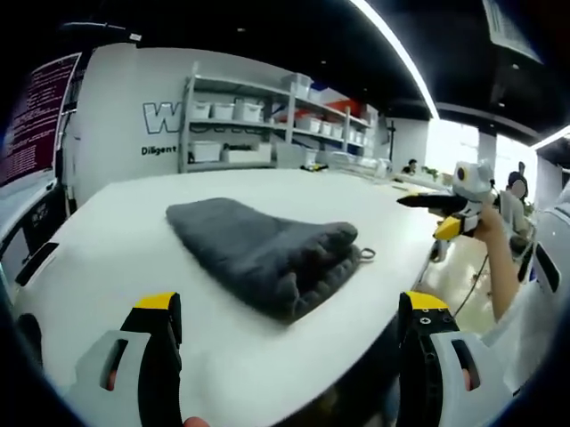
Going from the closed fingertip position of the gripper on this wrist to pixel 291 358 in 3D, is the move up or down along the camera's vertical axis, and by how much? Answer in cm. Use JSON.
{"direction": "down", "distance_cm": 6.9}

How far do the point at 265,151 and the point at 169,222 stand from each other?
260.5 centimetres

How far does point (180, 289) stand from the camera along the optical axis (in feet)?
0.593

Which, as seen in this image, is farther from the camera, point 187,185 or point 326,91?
point 326,91

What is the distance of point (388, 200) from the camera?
2.372 ft

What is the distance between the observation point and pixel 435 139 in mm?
4181

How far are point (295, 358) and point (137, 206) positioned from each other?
0.551m

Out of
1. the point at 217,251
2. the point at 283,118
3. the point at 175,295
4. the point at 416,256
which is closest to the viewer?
the point at 175,295

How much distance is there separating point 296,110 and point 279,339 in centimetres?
394.8

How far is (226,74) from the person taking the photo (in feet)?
7.613

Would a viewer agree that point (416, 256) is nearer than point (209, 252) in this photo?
No

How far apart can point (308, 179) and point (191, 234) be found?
2.815ft

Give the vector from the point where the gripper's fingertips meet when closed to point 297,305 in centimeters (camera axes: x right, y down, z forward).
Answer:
(1.1, 3.7, 3.9)

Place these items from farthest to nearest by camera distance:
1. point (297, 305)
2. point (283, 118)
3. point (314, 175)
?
point (283, 118), point (314, 175), point (297, 305)

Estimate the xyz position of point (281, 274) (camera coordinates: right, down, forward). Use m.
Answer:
(-0.007, 0.055, 0.165)

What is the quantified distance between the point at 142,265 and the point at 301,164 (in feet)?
8.590

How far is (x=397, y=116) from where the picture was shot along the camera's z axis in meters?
5.020

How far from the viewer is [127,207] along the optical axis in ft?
1.310

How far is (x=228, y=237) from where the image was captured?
255 mm

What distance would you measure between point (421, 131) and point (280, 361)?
6710mm

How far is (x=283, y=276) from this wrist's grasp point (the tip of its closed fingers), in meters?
0.040

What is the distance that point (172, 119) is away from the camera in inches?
81.53

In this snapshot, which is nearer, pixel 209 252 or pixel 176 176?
pixel 209 252

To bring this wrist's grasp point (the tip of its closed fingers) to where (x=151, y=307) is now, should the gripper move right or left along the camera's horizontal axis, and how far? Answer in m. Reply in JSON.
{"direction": "left", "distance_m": 0.072}

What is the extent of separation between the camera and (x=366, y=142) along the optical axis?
14.454ft

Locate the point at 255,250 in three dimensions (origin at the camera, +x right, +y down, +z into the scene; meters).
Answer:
(-0.040, 0.044, 0.216)

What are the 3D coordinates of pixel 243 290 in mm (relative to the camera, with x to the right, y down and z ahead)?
(-48, 81, 182)
